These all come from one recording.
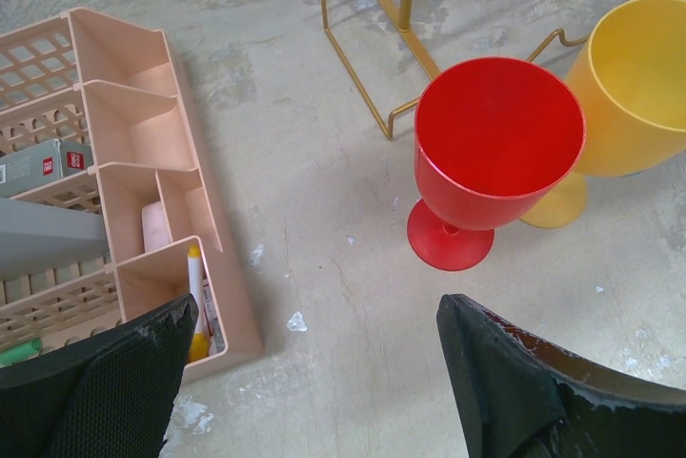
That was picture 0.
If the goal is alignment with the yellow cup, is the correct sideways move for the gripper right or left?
right
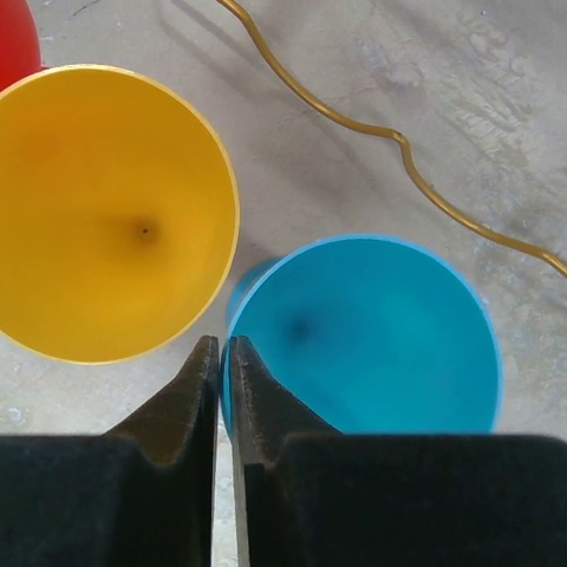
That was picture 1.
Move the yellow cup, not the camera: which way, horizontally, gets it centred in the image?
right
